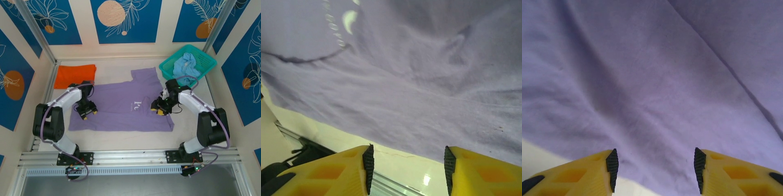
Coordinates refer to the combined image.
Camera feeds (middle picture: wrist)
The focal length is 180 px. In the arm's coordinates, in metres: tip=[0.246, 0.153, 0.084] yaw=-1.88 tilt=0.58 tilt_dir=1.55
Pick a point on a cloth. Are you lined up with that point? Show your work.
Cloth: at (435, 71)
Going straight down, the gripper lands at: (459, 85)
Error right in the image: about -0.022 m
Error up in the image: about 0.007 m
Image right, in the arm's axes = (cos(yaw), sin(yaw)) = (cos(-1.88), sin(-1.88)) = (-0.304, -0.953)
Image up, in the arm's axes = (-sin(yaw), cos(yaw)) = (0.953, -0.304)
Move = error right * image right + error up * image up = -0.022 * (-0.304, -0.953) + 0.007 * (0.953, -0.304) = (0.013, 0.019) m
New position = tip + move = (0.246, 0.153) + (0.013, 0.019) = (0.259, 0.172) m
Length of the move = sqrt(0.013^2 + 0.019^2) = 0.023 m
Lined up (within 0.02 m)? 0.023 >= 0.02, so no
